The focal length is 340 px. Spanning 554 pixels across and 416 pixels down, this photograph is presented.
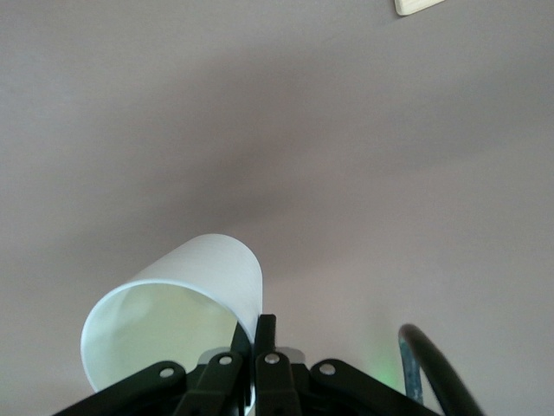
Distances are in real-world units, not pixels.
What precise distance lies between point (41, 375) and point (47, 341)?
0.095 m

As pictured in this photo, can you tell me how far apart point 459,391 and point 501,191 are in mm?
330

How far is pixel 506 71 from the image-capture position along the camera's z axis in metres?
0.293

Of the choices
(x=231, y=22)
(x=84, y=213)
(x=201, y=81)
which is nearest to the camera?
(x=231, y=22)

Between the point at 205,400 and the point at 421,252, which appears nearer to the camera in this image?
the point at 205,400

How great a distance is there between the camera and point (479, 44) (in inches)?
11.16

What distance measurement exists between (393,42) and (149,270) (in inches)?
10.48

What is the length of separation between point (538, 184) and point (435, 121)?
0.453ft

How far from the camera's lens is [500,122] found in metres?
0.316

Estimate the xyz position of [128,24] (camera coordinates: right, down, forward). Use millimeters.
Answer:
(-129, -158, 284)

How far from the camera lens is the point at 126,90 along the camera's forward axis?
0.312m

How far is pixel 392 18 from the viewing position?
0.905 ft

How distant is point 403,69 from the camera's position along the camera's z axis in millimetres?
296

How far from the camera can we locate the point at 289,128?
326mm

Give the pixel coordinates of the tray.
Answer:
(420, 6)

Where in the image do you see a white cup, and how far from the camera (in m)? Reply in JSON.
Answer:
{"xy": [182, 303], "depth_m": 0.228}

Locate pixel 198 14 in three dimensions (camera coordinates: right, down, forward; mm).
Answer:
(-67, -163, 279)

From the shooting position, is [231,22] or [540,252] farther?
[540,252]

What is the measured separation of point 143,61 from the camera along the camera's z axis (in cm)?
29.8
